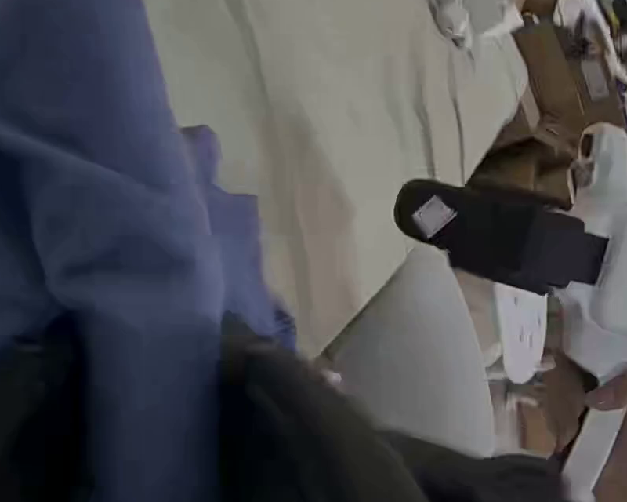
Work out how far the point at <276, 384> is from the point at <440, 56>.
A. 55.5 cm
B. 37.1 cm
A
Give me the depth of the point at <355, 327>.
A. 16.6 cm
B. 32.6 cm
B
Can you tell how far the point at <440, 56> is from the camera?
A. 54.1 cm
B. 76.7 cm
A
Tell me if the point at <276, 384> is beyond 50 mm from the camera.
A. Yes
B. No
A
